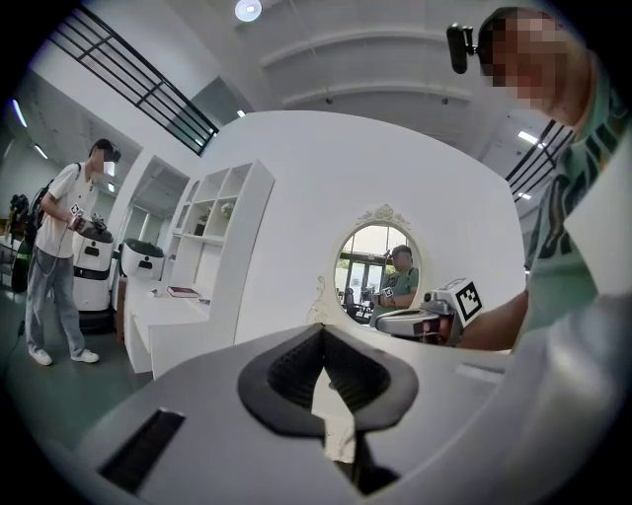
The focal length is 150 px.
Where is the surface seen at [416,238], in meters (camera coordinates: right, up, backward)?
(0.548, 0.079, -0.727)

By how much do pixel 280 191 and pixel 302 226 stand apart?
0.398 metres

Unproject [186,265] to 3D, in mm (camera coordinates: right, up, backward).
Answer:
(-1231, -127, -1143)

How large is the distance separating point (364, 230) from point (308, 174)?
642mm

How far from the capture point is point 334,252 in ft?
2.736

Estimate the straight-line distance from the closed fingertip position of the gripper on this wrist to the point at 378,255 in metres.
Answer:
0.757

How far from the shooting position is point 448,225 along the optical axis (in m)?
0.683

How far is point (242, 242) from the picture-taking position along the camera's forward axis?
0.971 meters

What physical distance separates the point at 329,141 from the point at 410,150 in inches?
26.16

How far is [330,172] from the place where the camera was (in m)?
1.020

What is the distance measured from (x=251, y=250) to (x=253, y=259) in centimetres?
7.6

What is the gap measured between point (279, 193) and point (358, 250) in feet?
2.500

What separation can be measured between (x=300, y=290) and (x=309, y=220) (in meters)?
0.455

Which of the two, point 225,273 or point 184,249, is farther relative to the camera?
point 184,249

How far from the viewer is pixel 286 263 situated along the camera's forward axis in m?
0.948

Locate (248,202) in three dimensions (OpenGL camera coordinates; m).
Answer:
(-0.481, 0.353, -0.970)

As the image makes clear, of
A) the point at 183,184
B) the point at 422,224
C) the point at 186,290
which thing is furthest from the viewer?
the point at 183,184

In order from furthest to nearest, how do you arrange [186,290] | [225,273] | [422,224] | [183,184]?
[183,184]
[186,290]
[225,273]
[422,224]

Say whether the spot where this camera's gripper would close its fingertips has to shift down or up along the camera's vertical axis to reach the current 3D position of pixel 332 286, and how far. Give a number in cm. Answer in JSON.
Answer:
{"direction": "down", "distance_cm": 13.3}

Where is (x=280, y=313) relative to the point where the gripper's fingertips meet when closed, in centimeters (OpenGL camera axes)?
(-22.9, -32.7, -76.9)

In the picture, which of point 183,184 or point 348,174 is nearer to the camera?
point 348,174

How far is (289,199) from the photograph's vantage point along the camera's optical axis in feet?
3.526

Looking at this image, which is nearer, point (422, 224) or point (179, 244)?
point (422, 224)

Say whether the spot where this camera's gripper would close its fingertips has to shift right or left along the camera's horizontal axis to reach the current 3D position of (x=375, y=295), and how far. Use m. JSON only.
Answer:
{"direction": "right", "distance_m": 0.305}

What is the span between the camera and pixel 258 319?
92.2 cm

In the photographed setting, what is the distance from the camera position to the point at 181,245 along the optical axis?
109.0cm

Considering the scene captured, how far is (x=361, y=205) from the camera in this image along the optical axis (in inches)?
34.54
